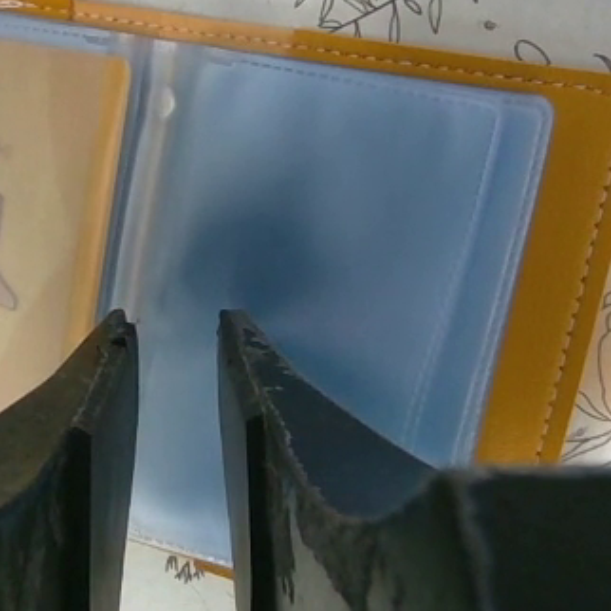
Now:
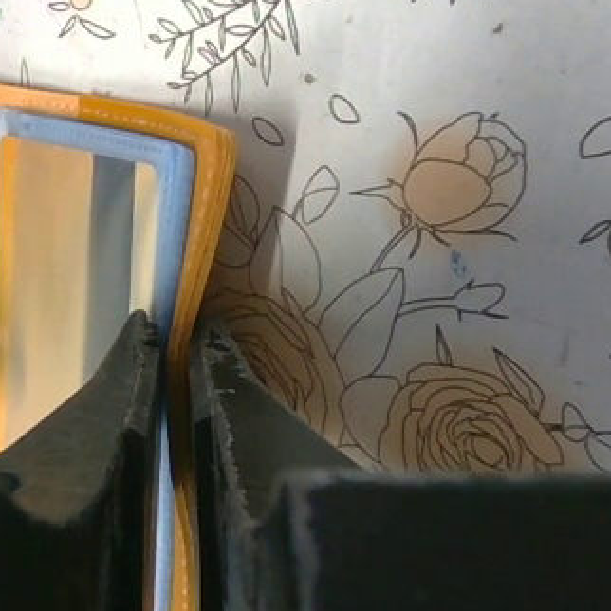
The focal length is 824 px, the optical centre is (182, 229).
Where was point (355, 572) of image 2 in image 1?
on the gripper
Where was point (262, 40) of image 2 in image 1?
out of view
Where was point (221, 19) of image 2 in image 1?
out of view
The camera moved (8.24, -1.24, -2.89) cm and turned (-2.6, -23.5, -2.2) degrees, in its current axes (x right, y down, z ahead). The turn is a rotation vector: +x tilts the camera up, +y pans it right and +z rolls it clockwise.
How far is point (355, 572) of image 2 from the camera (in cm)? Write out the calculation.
In image 1: it moves with the camera, so can't triangulate
Depth ≈ 3.1 cm
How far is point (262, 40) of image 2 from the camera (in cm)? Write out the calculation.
In image 1: out of view, so can't triangulate
Depth ≈ 13.8 cm
